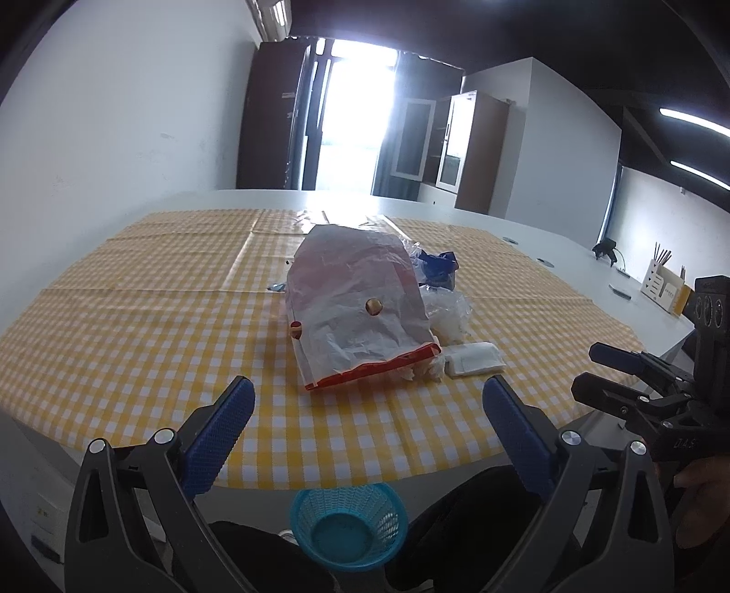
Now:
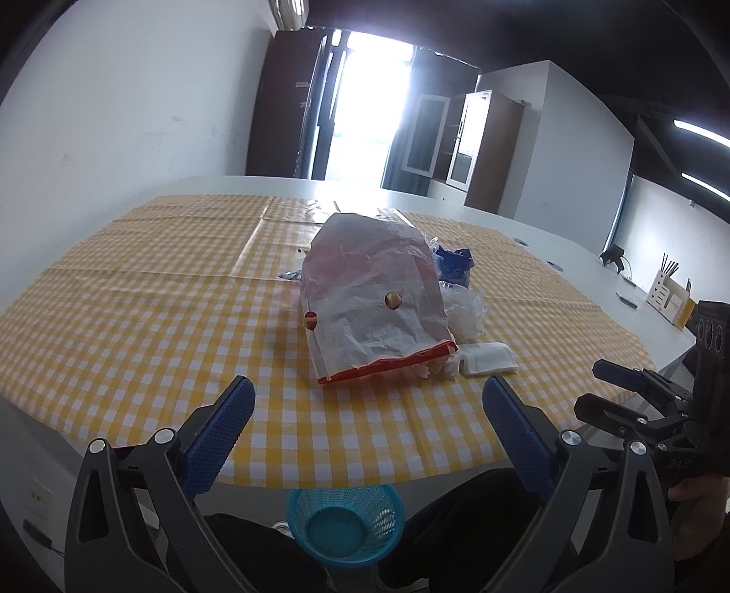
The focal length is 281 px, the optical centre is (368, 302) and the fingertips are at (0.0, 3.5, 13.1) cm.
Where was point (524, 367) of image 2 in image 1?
[511, 365]
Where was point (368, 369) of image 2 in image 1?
[353, 374]
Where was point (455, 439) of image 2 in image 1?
[441, 438]
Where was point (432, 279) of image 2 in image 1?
[412, 284]
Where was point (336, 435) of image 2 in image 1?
[324, 438]
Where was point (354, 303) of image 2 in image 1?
[336, 311]
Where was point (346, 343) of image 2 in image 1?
[329, 350]
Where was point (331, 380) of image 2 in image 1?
[317, 386]
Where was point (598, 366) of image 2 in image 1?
[595, 350]
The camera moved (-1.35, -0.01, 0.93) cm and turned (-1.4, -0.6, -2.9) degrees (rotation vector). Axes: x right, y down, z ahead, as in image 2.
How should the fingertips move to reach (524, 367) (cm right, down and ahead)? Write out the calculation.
Match in image 1: (511, 365)
Lens distortion: too large to triangulate
Estimated depth ≈ 29.5 cm
Right of the camera ≈ 18.8 cm
Down from the camera ≈ 7.8 cm
From the fingertips = (right, down, depth) - fingertips = (18.8, 7.8, 29.5) - (0.0, 3.5, 13.1) = (18.8, 4.3, 16.4) cm
If I closed now, would that point be between the fingertips? no
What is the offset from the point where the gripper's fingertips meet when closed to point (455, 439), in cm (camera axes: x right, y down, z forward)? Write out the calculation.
Match in image 1: (441, 438)
Lens distortion: too large to triangulate
Estimated depth ≈ 19.9 cm
Right of the camera ≈ 7.0 cm
Down from the camera ≈ 11.0 cm
From the fingertips = (right, down, depth) - fingertips = (7.0, 11.0, 19.9) - (0.0, 3.5, 13.1) = (7.0, 7.5, 6.8) cm
If I closed now, would that point be between the fingertips? no
